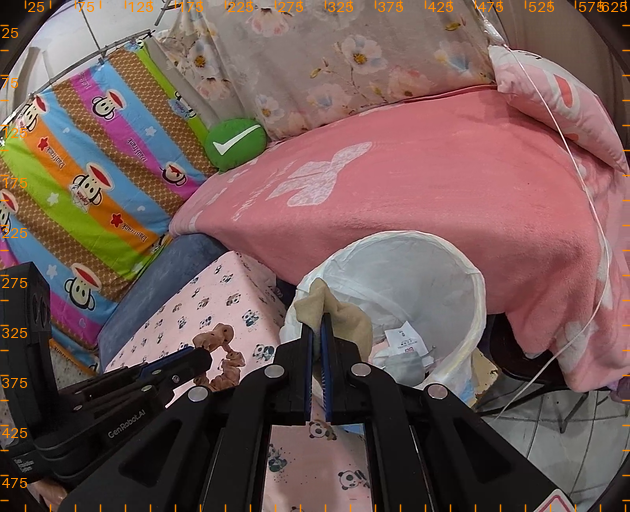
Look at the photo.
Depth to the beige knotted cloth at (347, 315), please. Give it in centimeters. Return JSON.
{"answer_cm": 14.3}

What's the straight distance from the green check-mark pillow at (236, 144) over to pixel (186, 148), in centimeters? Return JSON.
{"answer_cm": 29.1}

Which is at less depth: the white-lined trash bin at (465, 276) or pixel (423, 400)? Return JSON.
{"answer": "pixel (423, 400)"}

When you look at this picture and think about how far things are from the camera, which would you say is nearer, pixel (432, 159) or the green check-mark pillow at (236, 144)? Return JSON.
{"answer": "pixel (432, 159)"}

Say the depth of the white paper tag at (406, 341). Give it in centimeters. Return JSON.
{"answer_cm": 42.6}

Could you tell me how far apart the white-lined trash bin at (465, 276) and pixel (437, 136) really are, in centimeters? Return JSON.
{"answer_cm": 35.3}

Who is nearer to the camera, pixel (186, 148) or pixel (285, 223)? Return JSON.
{"answer": "pixel (285, 223)"}

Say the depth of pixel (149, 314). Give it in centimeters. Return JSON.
{"answer_cm": 70.0}

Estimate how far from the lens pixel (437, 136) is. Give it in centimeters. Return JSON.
{"answer_cm": 43.1}

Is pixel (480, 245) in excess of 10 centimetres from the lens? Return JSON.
{"answer": true}

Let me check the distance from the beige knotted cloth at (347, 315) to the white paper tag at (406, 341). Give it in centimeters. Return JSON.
{"answer_cm": 34.1}

